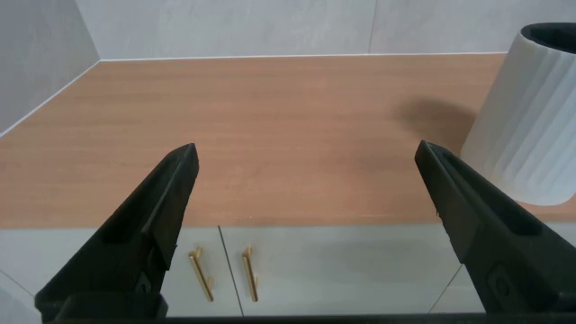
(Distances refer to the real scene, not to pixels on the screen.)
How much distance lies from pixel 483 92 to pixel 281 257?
1.975 ft

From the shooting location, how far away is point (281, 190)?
16.73 inches

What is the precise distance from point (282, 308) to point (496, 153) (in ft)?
1.64

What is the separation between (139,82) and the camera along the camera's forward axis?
2.397 feet

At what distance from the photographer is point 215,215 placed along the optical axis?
1.270 feet

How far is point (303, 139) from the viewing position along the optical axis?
0.52 m

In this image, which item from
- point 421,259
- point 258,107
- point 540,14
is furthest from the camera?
point 540,14

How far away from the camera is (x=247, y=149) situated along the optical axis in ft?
1.65

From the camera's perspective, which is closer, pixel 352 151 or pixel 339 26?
pixel 352 151

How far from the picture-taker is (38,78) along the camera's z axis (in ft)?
2.08

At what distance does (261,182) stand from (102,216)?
0.22 m

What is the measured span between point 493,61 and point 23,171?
1127 millimetres

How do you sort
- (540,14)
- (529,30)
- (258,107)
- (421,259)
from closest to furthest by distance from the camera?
(529,30) → (421,259) → (258,107) → (540,14)

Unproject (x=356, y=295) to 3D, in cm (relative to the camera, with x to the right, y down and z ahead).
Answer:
(14.0, 26.5, 58.4)

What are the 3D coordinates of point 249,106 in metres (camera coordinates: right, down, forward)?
(-0.081, -0.124, 0.626)

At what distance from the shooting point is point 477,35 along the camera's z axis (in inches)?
32.69

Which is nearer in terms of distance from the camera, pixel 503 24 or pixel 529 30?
pixel 529 30

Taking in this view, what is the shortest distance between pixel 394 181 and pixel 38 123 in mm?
685

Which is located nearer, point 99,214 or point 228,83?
point 99,214

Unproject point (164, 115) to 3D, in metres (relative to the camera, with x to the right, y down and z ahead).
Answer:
(-0.253, -0.100, 0.596)

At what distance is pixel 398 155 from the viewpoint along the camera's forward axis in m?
0.49

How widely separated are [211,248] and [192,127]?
240 millimetres

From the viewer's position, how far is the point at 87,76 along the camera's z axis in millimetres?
756
